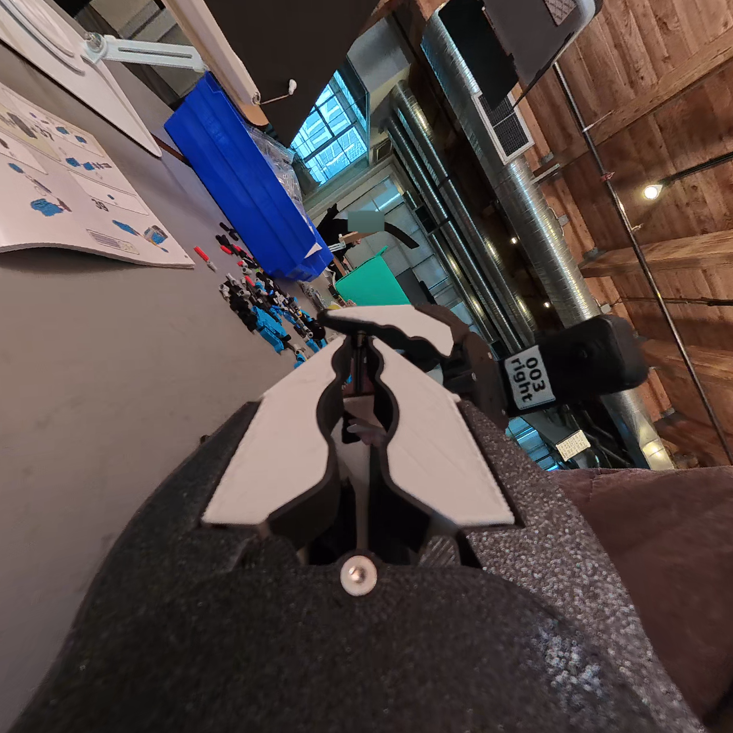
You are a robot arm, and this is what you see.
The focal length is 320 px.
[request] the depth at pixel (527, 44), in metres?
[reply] Maybe 0.65 metres.
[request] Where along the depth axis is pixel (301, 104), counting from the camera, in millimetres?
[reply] Approximately 454 millimetres.
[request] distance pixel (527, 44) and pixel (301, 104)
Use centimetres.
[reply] I get 53 centimetres.
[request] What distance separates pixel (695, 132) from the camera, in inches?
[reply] Looks like 94 inches.
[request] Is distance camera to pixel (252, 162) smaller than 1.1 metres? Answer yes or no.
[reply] yes
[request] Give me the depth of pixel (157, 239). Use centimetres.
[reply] About 27 centimetres from the camera.
